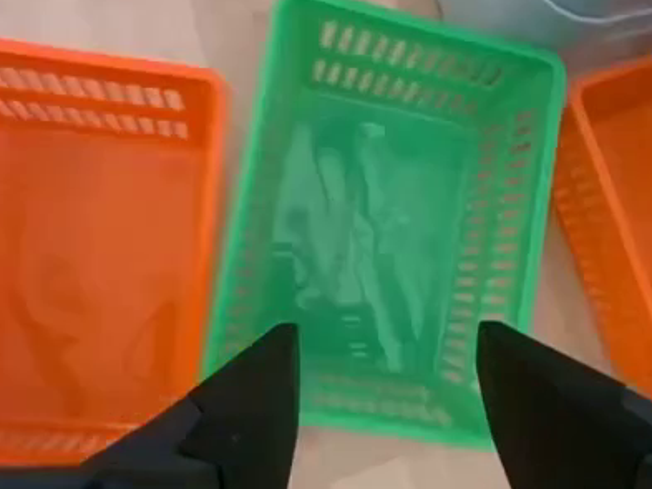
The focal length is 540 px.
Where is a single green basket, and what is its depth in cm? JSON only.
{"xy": [387, 211], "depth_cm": 24.8}
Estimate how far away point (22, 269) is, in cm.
22.2
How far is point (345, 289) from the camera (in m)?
0.243
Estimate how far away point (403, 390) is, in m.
0.228
